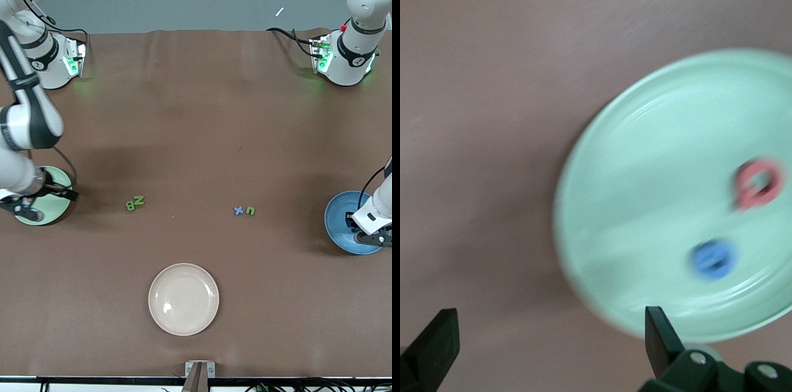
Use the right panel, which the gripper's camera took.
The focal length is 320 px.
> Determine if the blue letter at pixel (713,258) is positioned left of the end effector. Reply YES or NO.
NO.
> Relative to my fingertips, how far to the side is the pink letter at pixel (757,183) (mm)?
141 mm right, approximately.
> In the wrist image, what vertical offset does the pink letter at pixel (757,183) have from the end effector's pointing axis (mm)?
Should be 63 mm up.
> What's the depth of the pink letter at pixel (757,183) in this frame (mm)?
Somewhere near 219 mm.
